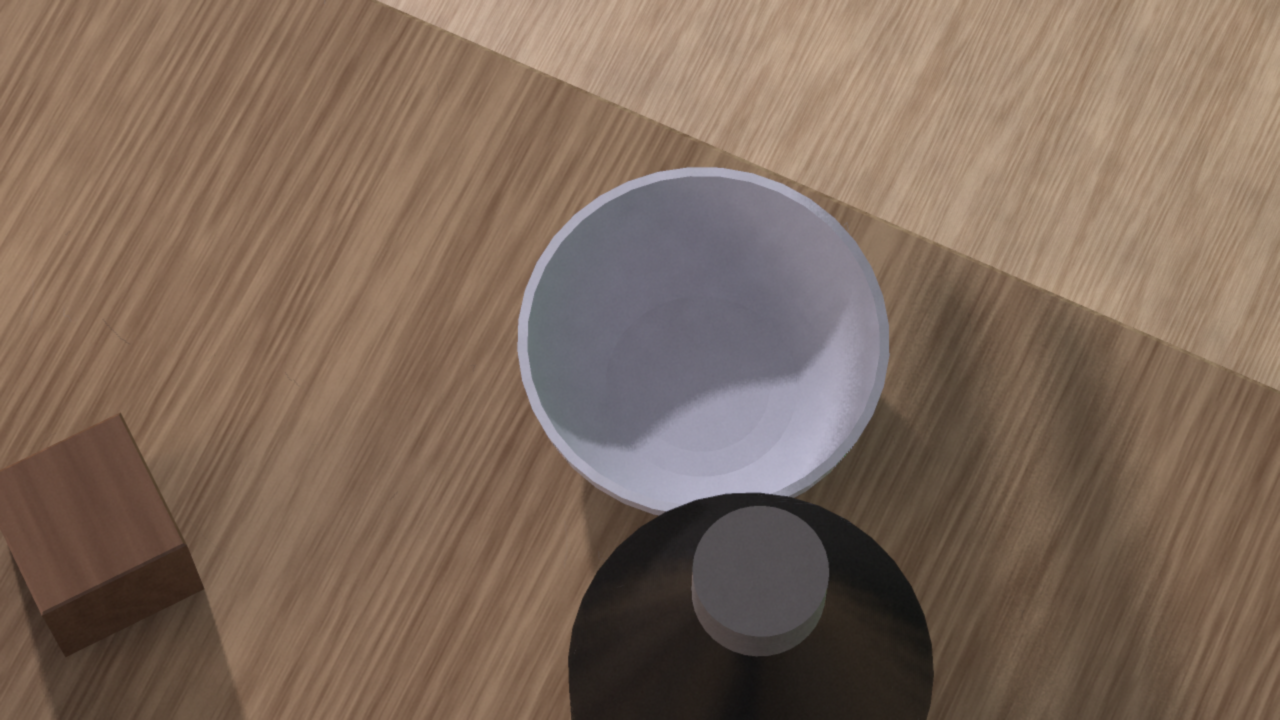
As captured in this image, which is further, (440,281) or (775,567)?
(440,281)

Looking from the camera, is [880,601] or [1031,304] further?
[1031,304]

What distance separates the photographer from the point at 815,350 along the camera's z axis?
1.122m

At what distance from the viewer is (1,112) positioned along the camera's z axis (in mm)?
1163

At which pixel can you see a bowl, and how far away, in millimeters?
(702, 339), 1131 millimeters

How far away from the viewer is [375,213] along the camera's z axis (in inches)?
45.30

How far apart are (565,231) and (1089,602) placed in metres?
0.199

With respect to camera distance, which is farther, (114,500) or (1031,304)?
(1031,304)

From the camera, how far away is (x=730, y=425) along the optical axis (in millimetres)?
1121

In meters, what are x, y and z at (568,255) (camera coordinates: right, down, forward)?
(-0.022, -0.032, 1.106)

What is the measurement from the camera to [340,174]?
3.791 feet

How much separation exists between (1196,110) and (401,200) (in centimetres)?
101.0

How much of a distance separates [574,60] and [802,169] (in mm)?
149

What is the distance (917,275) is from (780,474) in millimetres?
87

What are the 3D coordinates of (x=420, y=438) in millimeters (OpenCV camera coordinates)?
(-69, 25, 1124)

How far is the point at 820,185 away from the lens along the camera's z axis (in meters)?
2.059

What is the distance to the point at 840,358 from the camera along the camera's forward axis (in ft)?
3.653

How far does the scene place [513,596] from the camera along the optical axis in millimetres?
1106
